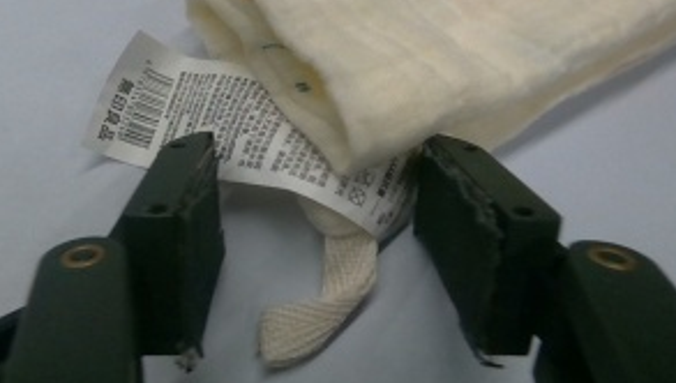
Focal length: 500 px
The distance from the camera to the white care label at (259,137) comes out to 102 millimeters.
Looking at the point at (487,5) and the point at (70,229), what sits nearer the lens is the point at (70,229).
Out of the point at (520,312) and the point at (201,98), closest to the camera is the point at (520,312).
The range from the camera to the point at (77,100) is 120 millimeters.
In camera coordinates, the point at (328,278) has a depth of 111 millimeters.
